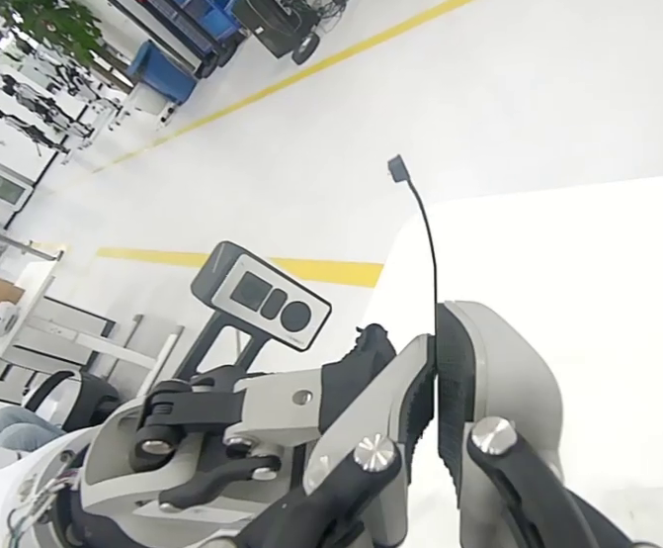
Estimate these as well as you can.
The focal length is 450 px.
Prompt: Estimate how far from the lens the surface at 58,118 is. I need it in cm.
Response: 627.9 centimetres.

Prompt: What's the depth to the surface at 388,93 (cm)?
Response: 234.9 centimetres.

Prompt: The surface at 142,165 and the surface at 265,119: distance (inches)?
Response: 87.0 inches.

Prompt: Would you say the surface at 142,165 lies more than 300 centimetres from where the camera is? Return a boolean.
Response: True

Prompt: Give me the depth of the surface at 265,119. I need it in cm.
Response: 350.0 centimetres.

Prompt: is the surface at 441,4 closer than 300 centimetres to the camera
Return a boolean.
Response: True

